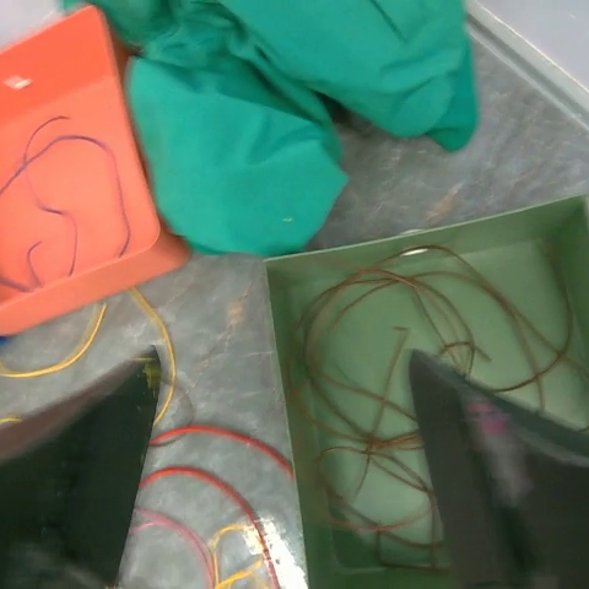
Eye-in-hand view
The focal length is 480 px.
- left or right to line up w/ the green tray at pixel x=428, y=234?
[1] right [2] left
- [1] right
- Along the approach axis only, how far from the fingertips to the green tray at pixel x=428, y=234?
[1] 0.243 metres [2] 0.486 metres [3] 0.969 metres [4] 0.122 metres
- [4] 0.122 metres
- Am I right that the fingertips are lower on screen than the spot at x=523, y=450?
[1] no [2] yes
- [1] no
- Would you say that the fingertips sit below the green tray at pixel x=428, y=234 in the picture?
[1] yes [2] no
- [1] yes
